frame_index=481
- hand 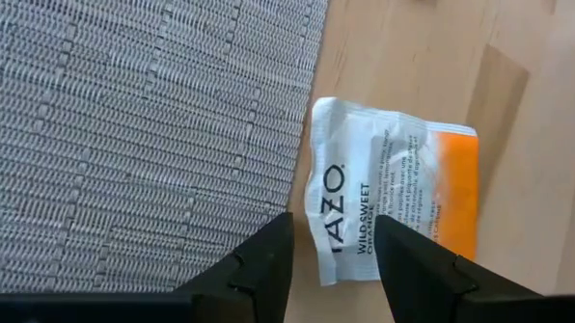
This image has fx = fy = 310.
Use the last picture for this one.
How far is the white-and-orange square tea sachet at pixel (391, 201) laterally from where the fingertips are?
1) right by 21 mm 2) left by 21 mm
1
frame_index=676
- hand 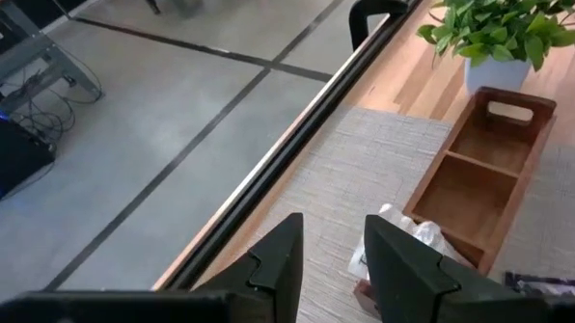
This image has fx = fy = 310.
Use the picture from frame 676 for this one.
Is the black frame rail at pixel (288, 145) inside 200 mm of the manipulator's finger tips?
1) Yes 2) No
2
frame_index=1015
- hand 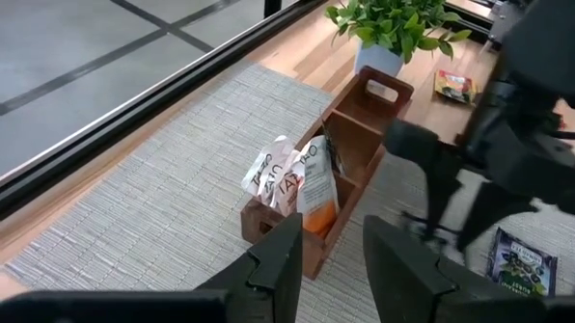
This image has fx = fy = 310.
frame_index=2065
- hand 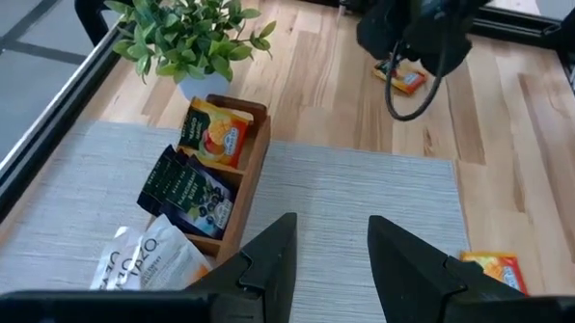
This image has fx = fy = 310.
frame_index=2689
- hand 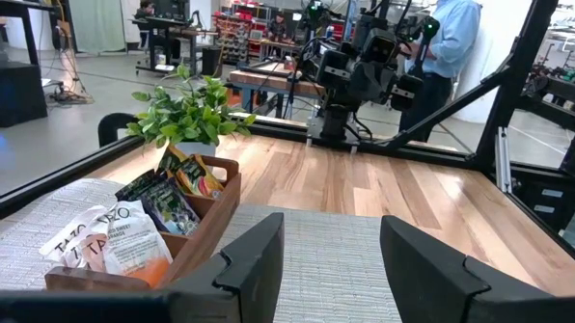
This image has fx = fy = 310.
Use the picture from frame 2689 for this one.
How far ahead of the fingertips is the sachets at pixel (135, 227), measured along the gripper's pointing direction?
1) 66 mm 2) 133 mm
2
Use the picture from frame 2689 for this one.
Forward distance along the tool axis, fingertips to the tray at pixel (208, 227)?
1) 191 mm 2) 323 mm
1
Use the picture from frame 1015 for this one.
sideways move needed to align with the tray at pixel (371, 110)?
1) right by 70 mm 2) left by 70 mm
1
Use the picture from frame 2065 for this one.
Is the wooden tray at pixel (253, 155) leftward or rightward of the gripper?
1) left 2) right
1
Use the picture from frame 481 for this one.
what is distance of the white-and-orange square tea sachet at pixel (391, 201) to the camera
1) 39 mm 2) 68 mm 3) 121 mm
3
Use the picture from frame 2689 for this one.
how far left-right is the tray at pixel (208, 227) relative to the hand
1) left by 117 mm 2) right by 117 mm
1
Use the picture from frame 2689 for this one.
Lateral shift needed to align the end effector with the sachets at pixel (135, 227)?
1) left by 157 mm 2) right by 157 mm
1
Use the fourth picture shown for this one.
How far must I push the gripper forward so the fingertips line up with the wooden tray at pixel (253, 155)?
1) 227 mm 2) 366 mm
1
